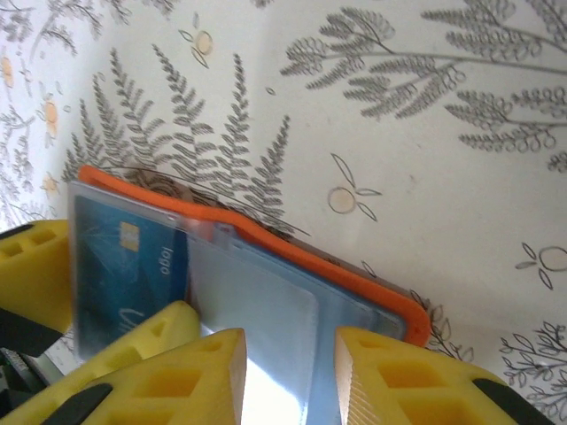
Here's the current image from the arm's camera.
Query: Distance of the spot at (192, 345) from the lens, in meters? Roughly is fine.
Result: 0.08
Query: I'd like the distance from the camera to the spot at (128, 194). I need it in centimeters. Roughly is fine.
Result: 14
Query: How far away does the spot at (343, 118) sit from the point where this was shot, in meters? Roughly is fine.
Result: 0.10
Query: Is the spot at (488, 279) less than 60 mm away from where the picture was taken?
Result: No
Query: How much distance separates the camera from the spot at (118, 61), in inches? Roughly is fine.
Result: 6
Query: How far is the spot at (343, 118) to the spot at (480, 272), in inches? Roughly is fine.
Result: 2
